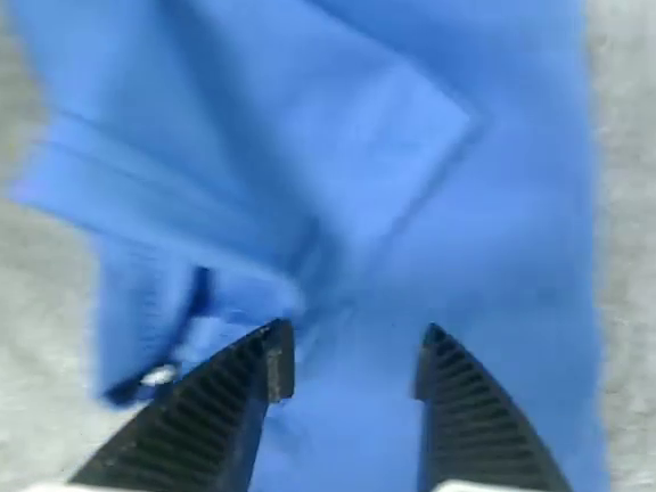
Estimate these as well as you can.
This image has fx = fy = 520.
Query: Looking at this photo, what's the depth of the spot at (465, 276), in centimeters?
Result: Roughly 16 cm.
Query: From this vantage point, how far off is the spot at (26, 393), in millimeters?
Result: 184 mm or so.
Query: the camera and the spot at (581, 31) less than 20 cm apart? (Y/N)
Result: Y.
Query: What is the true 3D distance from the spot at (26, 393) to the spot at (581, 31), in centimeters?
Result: Estimated: 21 cm.
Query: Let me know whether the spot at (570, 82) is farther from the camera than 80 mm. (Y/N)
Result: Y.
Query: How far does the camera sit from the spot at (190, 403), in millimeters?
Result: It's roughly 97 mm from the lens.
